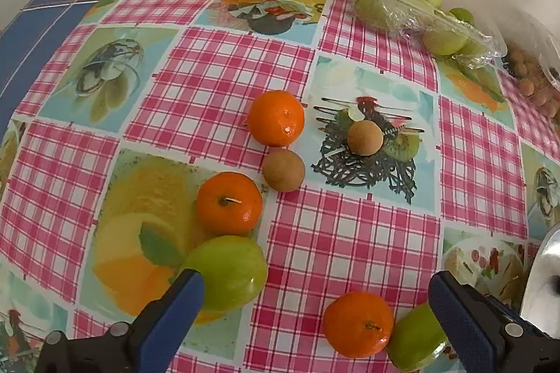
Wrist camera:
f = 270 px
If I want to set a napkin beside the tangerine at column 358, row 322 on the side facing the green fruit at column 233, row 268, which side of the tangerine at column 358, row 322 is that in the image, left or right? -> left
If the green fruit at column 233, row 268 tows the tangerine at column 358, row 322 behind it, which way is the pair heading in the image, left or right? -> left
